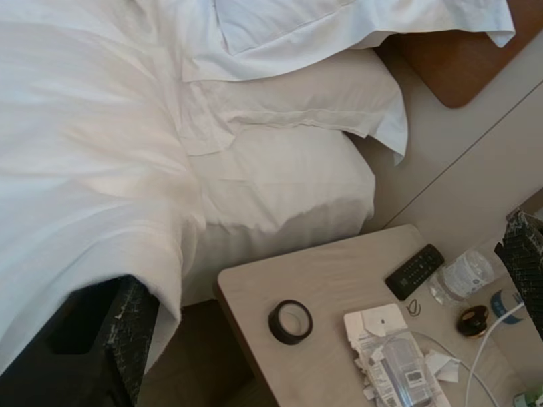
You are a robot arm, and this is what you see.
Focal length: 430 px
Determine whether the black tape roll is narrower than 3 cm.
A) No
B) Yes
A
